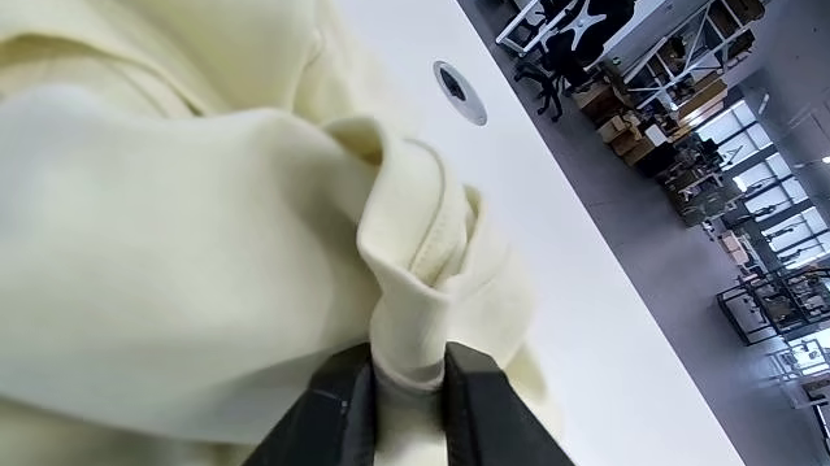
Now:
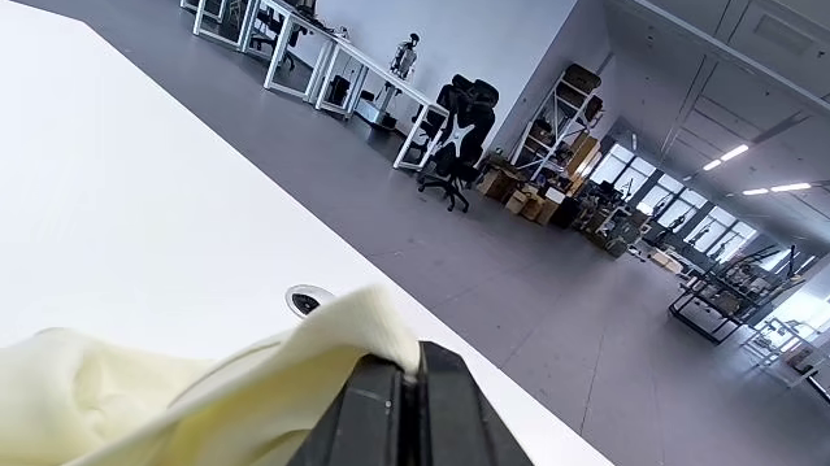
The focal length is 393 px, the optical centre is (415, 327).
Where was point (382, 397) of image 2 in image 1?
on the gripper
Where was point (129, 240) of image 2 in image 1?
out of view
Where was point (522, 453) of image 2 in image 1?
on the gripper
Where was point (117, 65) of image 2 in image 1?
out of view
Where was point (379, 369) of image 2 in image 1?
on the gripper
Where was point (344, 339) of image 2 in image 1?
moved
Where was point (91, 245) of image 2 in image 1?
out of view
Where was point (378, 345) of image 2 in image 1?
moved
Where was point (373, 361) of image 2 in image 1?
on the gripper
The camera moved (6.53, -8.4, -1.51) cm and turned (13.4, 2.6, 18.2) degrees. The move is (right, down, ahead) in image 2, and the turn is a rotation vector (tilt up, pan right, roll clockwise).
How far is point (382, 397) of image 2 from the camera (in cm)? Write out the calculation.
Same point in image 1: it moves with the camera, so can't triangulate
Depth by eye ≈ 7.2 cm
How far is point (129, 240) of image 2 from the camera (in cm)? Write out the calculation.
Same point in image 1: out of view, so can't triangulate
Depth by eye ≈ 34.0 cm
